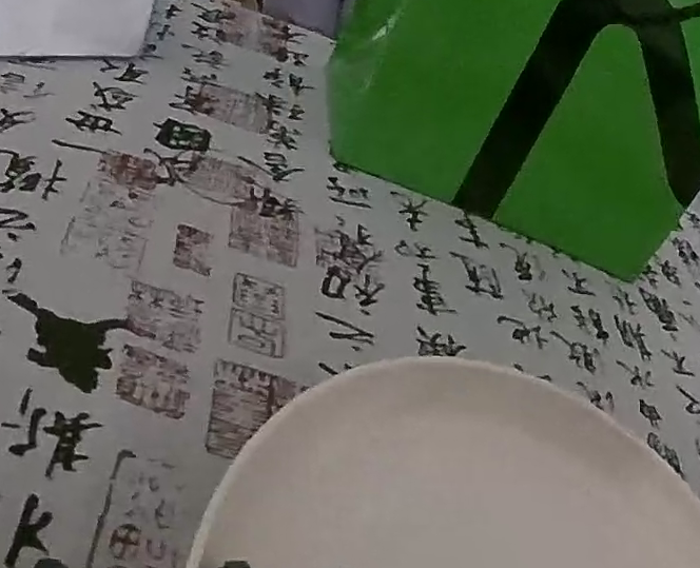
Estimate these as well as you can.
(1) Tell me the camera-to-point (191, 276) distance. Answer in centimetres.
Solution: Roughly 25.5 centimetres from the viewpoint.
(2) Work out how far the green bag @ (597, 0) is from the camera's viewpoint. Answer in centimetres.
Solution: The camera is 31.0 centimetres from the green bag @ (597, 0).
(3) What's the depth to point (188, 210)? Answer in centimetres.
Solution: The depth is 28.1 centimetres.
